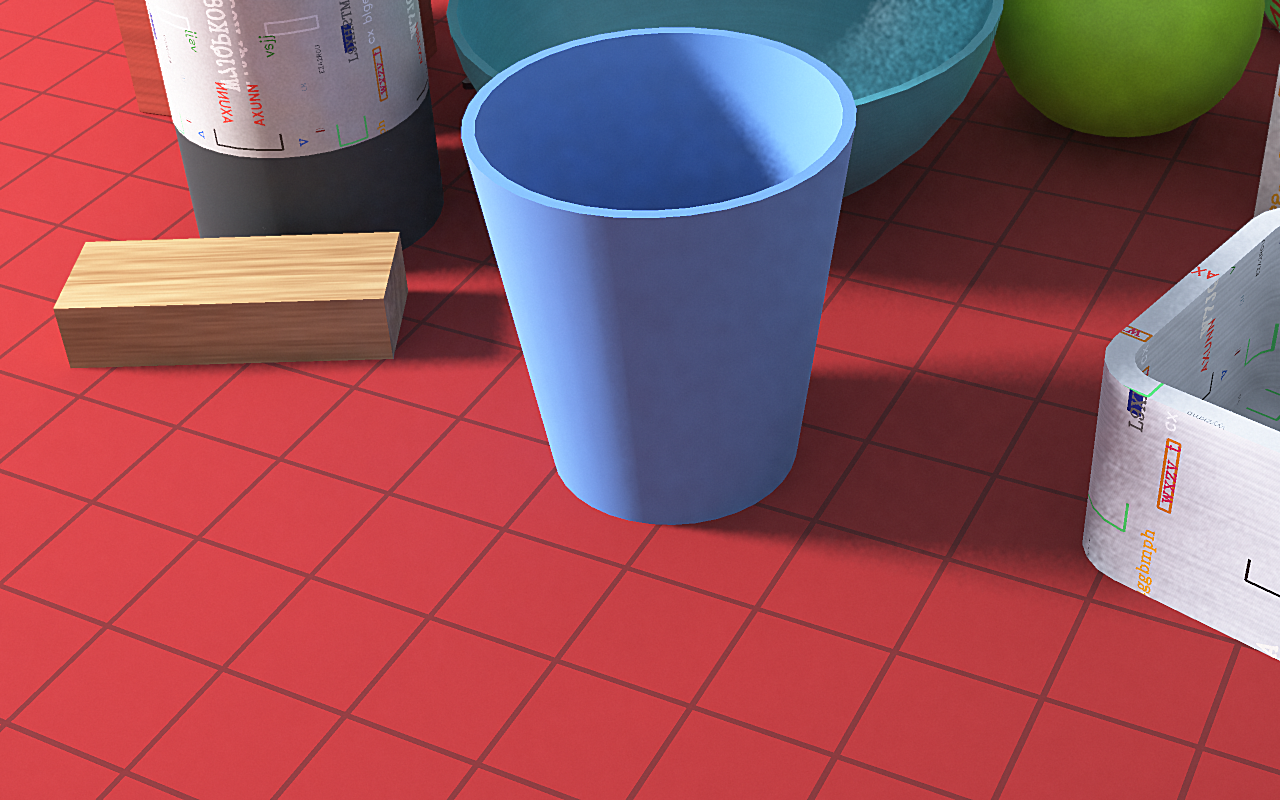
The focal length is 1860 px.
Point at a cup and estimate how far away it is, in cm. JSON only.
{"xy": [669, 296], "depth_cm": 39.8}
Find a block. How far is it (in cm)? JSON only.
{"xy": [234, 300], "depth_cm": 50.2}
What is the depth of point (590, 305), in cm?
40.4
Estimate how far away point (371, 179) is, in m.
0.536
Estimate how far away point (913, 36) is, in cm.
59.3
